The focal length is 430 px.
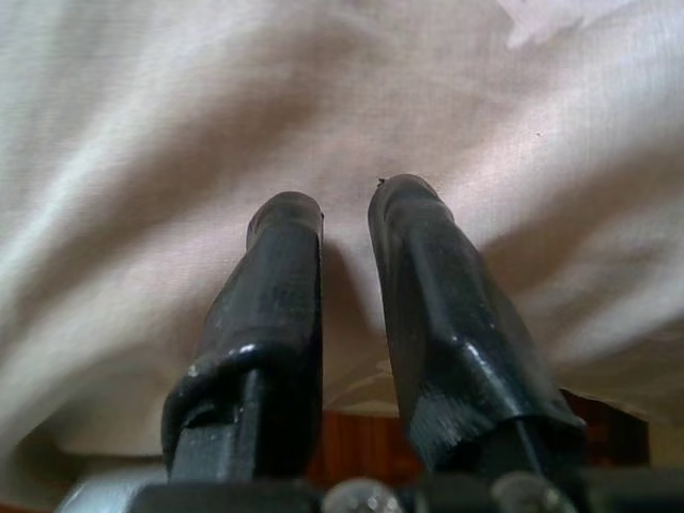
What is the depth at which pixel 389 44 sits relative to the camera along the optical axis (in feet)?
0.341

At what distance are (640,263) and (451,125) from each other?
0.198 ft

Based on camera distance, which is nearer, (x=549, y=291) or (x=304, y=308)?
(x=304, y=308)

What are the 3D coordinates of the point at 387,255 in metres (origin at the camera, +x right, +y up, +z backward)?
(0.008, -0.001, -0.077)

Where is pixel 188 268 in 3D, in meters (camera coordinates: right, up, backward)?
(-0.035, -0.004, -0.100)

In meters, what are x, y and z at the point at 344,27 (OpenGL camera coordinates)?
(0.001, 0.051, -0.098)

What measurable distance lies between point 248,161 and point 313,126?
0.018 meters

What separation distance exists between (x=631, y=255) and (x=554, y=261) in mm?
20

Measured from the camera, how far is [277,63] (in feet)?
0.321

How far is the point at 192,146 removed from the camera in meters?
0.096

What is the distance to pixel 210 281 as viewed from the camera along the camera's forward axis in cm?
10.0

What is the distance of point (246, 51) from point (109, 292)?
0.063 m

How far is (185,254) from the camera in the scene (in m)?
0.100

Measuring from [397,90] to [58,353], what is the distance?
0.103 meters

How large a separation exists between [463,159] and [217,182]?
6.0 centimetres

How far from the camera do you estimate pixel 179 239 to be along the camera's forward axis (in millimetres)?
100

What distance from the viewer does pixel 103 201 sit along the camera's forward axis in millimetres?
95

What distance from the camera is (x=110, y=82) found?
9.6 cm

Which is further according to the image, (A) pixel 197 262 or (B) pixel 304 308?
(A) pixel 197 262

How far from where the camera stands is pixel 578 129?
0.106m
